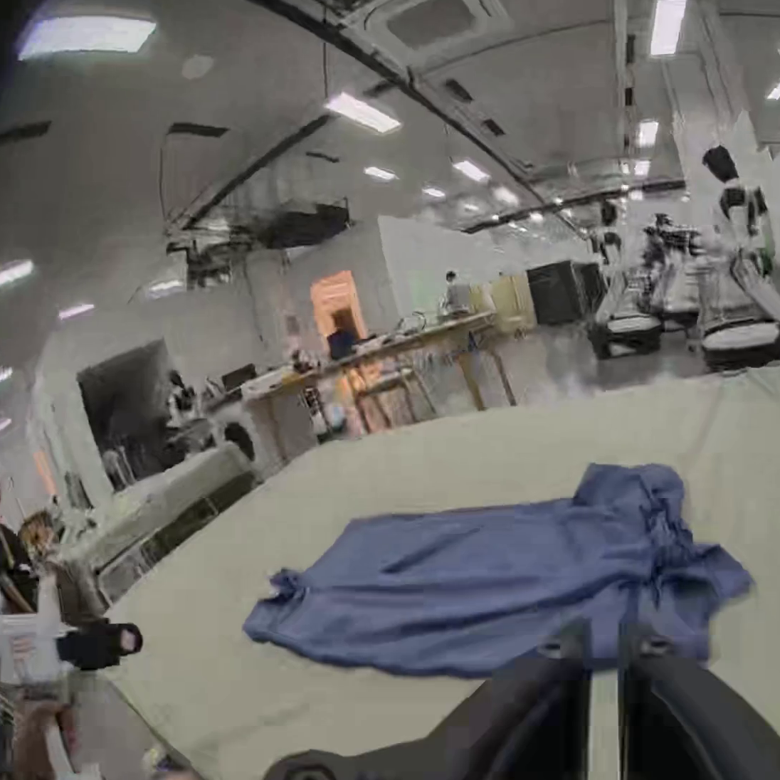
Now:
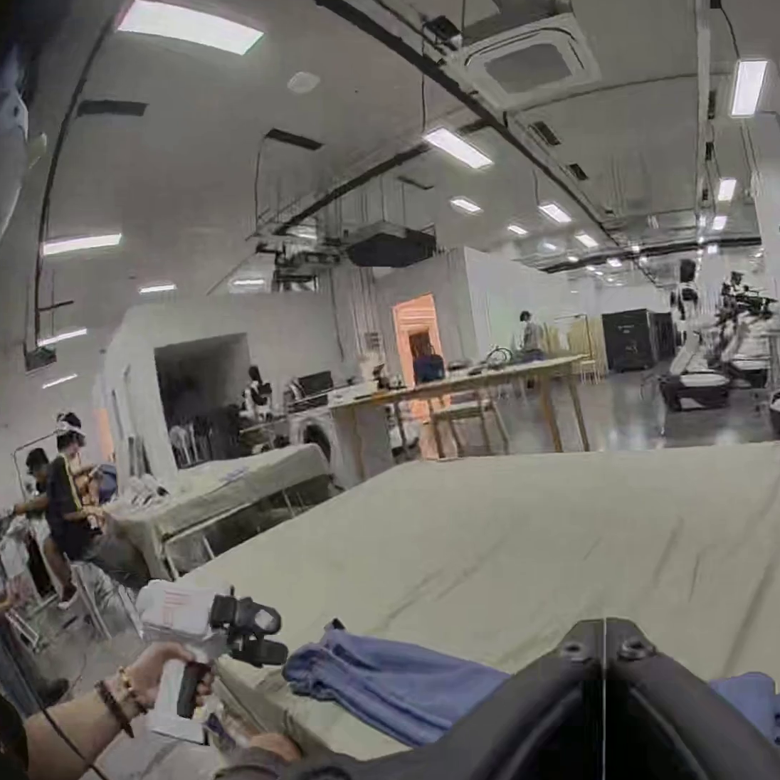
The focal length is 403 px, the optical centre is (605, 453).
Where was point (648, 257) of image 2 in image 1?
[571, 209]
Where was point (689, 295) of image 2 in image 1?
[612, 239]
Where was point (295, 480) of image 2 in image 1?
[217, 485]
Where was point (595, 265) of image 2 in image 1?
[517, 221]
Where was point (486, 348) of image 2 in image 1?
[406, 314]
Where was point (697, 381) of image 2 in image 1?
[626, 325]
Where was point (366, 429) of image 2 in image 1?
[285, 416]
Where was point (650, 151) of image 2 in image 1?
[567, 100]
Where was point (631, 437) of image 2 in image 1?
[562, 390]
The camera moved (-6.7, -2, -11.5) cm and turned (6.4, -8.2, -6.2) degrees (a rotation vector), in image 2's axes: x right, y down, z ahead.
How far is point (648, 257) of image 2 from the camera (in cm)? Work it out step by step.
In image 1: (571, 209)
Lens distortion: too large to triangulate
Depth by eye ≈ 818.7 cm
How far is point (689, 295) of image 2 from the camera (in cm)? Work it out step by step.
In image 1: (612, 239)
Lens distortion: too large to triangulate
Depth by eye ≈ 370.9 cm
